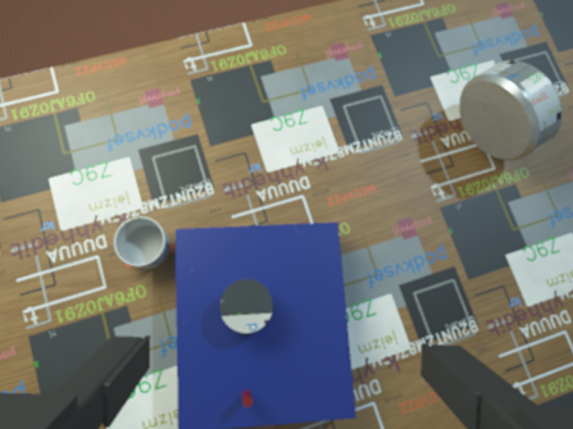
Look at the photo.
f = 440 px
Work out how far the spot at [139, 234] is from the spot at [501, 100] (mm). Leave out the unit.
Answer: 333
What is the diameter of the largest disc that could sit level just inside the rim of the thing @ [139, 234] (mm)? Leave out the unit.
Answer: 38
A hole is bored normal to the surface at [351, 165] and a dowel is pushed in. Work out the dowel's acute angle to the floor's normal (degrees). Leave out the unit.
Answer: 0
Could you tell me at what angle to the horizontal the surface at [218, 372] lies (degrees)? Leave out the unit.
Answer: 0
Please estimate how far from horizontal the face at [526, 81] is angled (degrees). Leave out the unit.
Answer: 15
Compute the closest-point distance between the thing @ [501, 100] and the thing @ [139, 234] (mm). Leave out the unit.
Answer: 300
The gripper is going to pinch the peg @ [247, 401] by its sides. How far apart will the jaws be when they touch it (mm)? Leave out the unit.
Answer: 7
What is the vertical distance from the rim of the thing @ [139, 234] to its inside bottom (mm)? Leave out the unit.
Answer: 30
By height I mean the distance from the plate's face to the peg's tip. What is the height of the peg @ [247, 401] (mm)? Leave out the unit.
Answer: 27
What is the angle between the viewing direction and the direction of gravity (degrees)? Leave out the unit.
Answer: 14
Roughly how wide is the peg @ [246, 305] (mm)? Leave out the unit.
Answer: 39
